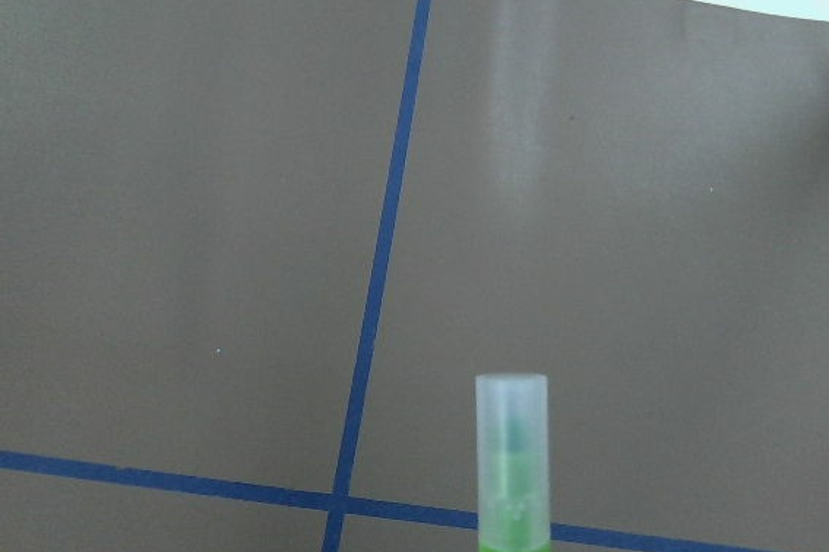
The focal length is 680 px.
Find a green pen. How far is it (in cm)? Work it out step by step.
Position in the image: (512, 400)
Endpoints: (479, 501), (548, 500)
Size in pixels = √((548 − 479)² + (501 − 500)²) = 69 px
True size ≈ 1.6 cm
Depth = focal length × true size ÷ size in pixels = 680 × 1.6 ÷ 69 = 15.8 cm
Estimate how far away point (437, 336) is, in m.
0.451
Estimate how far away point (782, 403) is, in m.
0.464
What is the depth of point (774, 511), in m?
0.446
